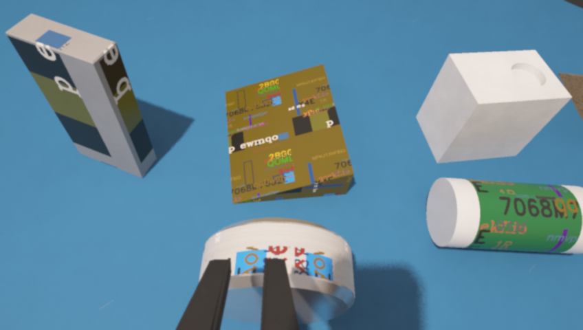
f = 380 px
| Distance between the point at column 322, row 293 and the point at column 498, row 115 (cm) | 20 |
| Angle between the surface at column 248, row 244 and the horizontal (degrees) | 23 |
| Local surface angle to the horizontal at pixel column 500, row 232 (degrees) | 57 |
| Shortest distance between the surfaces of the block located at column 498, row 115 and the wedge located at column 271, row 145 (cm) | 8 |
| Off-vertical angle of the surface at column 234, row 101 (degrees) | 71 |
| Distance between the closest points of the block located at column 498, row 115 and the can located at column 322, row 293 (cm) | 14 |
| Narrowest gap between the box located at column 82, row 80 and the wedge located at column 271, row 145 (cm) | 6 |
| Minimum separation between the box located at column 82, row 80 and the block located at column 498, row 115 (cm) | 23 |
